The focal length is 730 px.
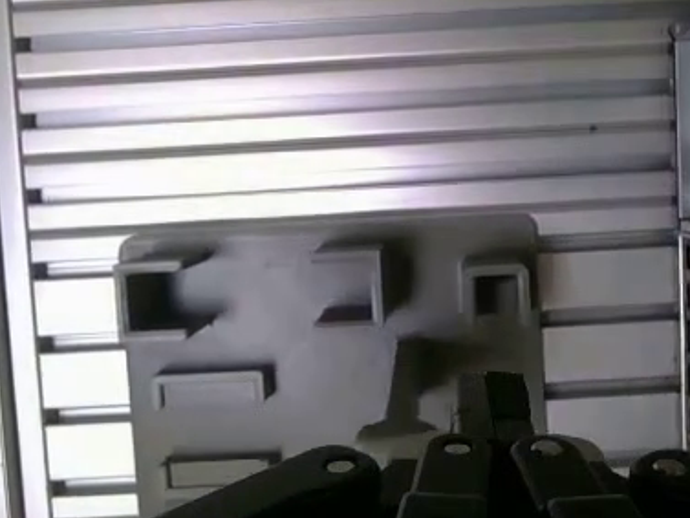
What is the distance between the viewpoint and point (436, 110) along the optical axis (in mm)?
368

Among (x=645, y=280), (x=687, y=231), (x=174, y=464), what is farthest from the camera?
(x=174, y=464)

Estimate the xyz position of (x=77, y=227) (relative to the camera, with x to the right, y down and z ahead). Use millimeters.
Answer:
(-141, -17, 402)

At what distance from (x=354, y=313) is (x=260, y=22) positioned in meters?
0.157

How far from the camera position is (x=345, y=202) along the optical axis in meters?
0.381

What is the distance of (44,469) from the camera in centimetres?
42.0

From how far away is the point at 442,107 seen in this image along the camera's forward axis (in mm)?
368

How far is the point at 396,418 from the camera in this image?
26.5cm

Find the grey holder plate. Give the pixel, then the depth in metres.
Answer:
(266, 308), 0.385 metres

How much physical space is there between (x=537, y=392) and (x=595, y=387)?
0.032m

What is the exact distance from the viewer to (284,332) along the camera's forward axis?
0.386 meters

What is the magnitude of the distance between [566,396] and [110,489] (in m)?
0.252

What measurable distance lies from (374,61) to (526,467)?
0.956 feet

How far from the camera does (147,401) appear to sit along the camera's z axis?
15.71 inches

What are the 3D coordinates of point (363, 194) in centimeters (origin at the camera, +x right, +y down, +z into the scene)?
(1.0, -3.4, 37.9)

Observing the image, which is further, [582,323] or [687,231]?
[582,323]

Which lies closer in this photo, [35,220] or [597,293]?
[597,293]

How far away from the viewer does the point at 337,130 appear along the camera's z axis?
37.6 cm
